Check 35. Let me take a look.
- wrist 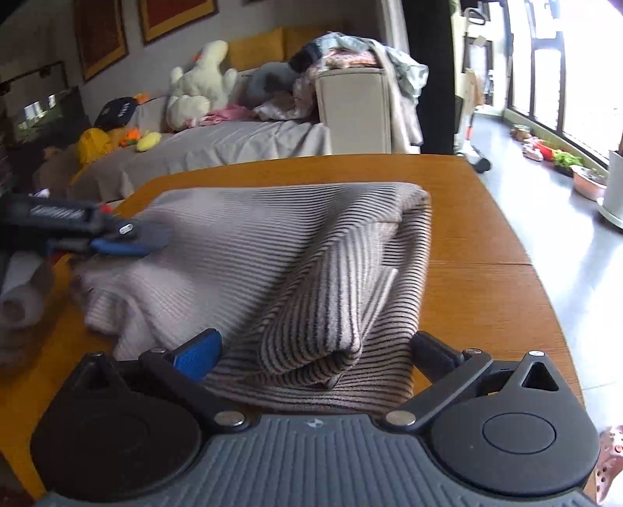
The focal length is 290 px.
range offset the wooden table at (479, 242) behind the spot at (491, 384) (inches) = 6.1
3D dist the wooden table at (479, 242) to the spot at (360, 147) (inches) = 34.3
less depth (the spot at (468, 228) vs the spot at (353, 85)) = spot at (468, 228)
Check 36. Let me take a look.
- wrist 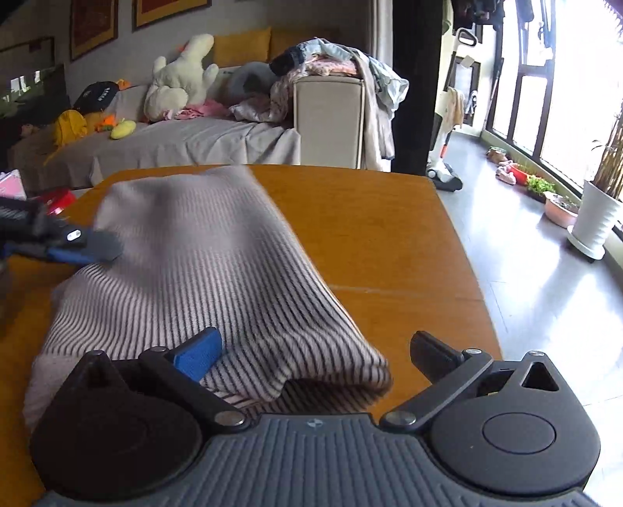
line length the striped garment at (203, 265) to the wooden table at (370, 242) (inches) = 6.3
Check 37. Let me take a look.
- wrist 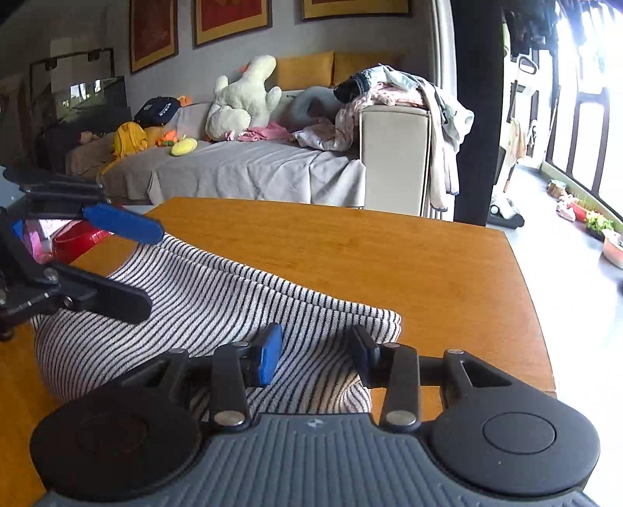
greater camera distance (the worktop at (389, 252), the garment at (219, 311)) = worktop
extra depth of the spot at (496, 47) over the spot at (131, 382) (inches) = 31.9
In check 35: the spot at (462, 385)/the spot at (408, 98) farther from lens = spot at (408, 98)
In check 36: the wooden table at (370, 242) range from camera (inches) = 10.6
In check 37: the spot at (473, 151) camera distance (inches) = 47.6
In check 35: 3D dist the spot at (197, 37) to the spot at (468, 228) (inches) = 85.9
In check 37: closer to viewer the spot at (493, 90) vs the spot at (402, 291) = spot at (402, 291)
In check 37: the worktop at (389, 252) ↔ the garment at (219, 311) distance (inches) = 8.4
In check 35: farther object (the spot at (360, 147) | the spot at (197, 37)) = spot at (197, 37)
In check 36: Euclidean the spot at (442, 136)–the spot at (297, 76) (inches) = 44.5
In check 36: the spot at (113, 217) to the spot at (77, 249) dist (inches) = 3.4
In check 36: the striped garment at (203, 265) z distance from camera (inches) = 6.5
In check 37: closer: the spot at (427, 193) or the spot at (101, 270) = spot at (101, 270)
